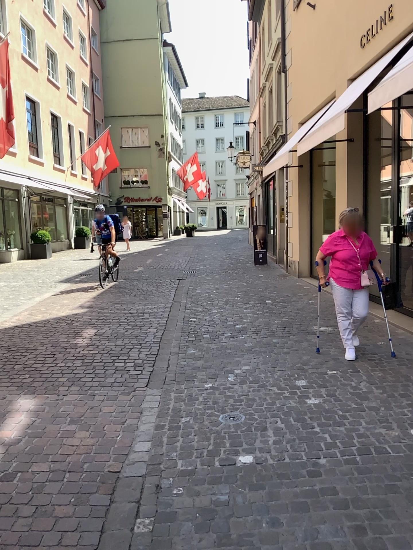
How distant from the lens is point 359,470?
2650 mm

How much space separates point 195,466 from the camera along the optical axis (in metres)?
2.81

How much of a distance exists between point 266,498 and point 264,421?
906 mm

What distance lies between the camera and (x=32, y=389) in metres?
4.02

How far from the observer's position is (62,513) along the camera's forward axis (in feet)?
7.81

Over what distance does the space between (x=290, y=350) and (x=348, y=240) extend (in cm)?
132

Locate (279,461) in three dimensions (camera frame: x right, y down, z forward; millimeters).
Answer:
(441, 1152, 2799)

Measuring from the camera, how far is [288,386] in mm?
3965

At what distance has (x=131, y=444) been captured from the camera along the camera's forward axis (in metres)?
3.10

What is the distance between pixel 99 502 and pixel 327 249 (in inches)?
125

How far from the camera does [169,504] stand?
8.04ft

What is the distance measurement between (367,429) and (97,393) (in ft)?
7.24

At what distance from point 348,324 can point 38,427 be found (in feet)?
9.94

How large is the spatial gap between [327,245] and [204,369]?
5.79 ft

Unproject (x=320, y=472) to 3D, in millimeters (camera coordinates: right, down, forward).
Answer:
(656, 1157, 2660)

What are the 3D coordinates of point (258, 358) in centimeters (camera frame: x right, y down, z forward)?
(53, 89, 475)

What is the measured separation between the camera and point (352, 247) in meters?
4.60

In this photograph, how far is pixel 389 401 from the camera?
353 cm
